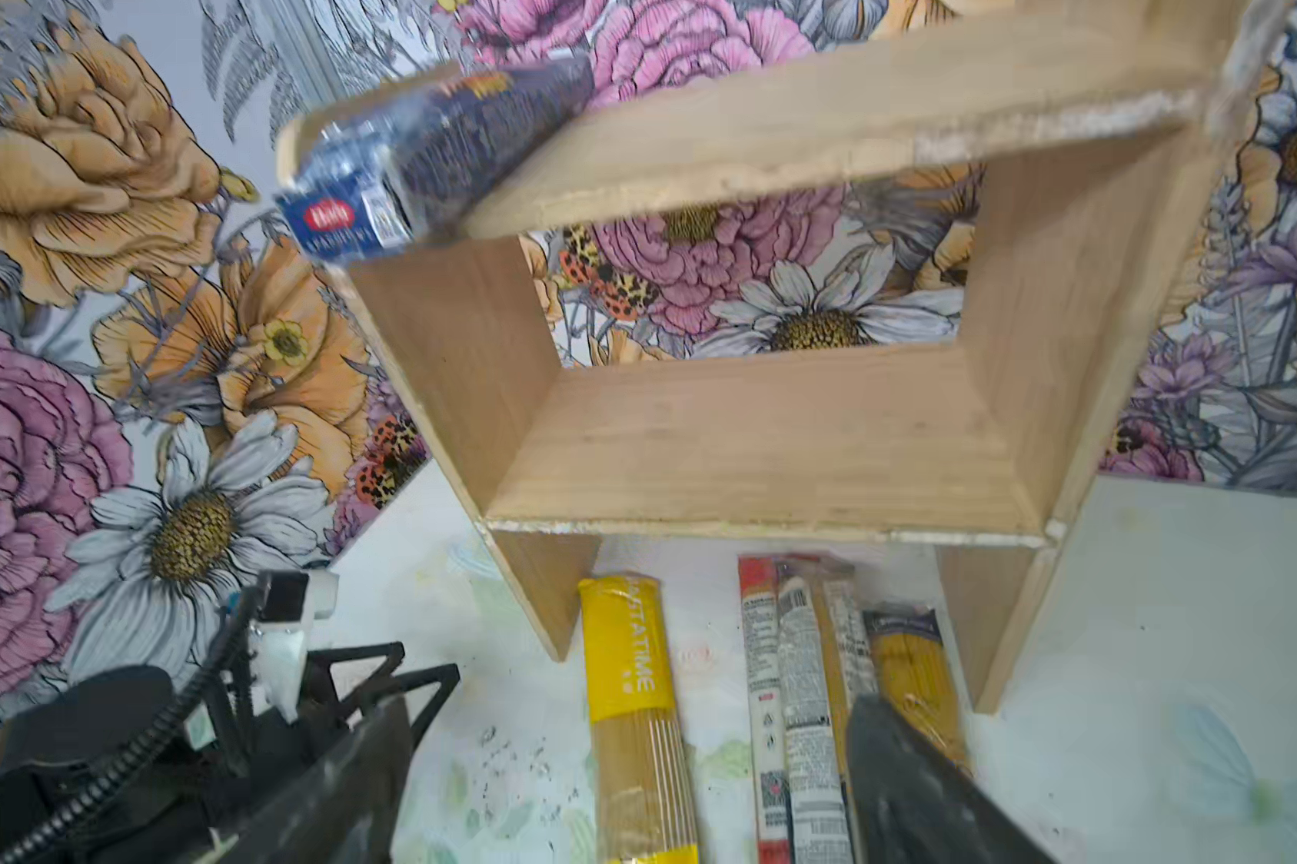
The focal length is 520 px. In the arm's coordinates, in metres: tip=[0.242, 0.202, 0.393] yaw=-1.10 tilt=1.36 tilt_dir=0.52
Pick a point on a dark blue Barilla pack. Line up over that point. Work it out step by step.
Dark blue Barilla pack: pixel (426, 157)
Spot straight below the gripper: below the picture
Gap right in the picture ≈ -0.071 m
Gap up in the picture ≈ 0.197 m
Picture right, in the arm's axes = (cos(yaw), sin(yaw)) = (cos(-1.10), sin(-1.10)) = (0.454, -0.891)
Picture up, in the arm's axes = (-sin(yaw), cos(yaw)) = (0.891, 0.454)
Move = gap right × picture right + gap up × picture up = -0.071 × (0.454, -0.891) + 0.197 × (0.891, 0.454) = (0.143, 0.153) m
Target = tip + move = (0.242, 0.202) + (0.143, 0.153) = (0.385, 0.355) m
Length of the move = √(0.143² + 0.153²) = 0.209 m
Lined up to begin with (within 0.02 m)? 0.209 ≥ 0.02, so no
